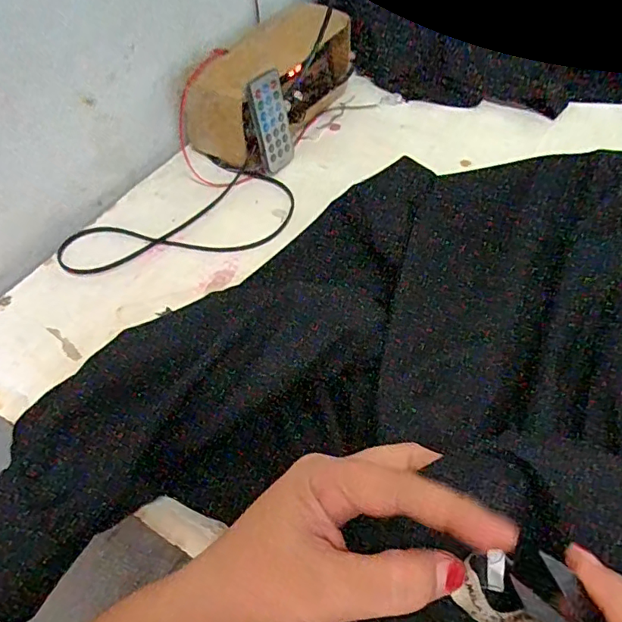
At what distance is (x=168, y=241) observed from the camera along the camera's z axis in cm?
45.4

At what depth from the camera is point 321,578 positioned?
0.183 m

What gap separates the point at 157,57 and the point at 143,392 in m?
0.314

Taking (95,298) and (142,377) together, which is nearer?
(142,377)

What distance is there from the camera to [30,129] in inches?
16.07

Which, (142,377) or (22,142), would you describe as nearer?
(142,377)

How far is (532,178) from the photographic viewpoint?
0.485 metres

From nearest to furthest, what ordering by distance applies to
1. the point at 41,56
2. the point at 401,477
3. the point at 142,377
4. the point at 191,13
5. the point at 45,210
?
the point at 401,477
the point at 142,377
the point at 41,56
the point at 45,210
the point at 191,13

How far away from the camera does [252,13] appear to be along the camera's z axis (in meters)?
0.549

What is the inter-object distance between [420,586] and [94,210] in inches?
16.68

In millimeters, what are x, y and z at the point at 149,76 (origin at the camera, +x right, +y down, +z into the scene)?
(-147, -212, 478)

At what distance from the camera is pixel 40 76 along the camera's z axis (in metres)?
0.399

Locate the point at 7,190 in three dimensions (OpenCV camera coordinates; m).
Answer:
(-0.242, -0.096, 0.414)

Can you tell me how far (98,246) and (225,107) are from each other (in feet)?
0.549

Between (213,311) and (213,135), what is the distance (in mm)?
205

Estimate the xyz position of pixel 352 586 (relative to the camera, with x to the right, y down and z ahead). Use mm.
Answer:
(15, 98, 181)

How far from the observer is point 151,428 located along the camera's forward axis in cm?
34.3

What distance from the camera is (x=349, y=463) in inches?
8.19

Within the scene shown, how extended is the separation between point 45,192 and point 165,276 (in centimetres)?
12.5

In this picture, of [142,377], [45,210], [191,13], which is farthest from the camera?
[191,13]

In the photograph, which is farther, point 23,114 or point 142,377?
point 23,114

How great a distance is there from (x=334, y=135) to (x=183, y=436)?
1.121 ft

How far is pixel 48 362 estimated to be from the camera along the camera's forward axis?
38.8 centimetres
